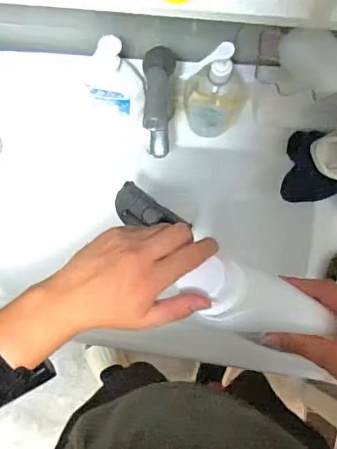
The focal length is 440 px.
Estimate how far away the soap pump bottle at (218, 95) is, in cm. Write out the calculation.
Edges: (218, 45), (218, 137)
True size ~ 13.6 cm
Apparent size = 137 - 45 = 92 px
Distance = focal length * true size / apparent size = 440 * 13.6 / 92 = 65.0 cm
